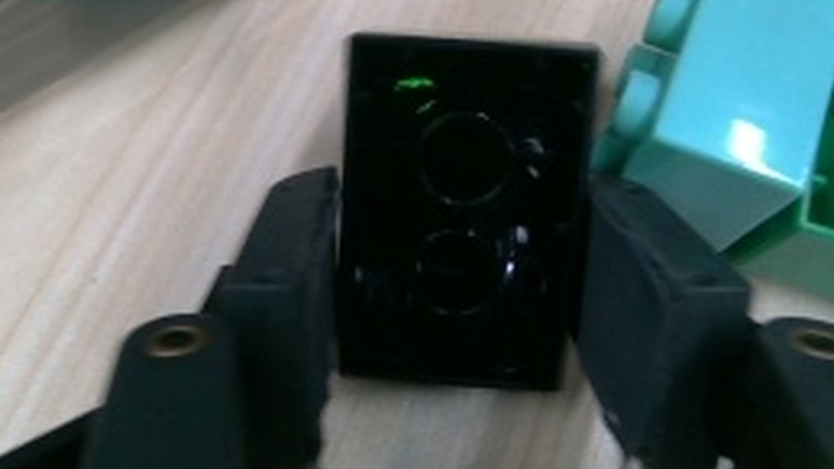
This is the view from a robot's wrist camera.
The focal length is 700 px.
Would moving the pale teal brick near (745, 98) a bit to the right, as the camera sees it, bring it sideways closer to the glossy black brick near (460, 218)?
no

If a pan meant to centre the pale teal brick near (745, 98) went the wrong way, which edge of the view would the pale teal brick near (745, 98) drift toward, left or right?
right

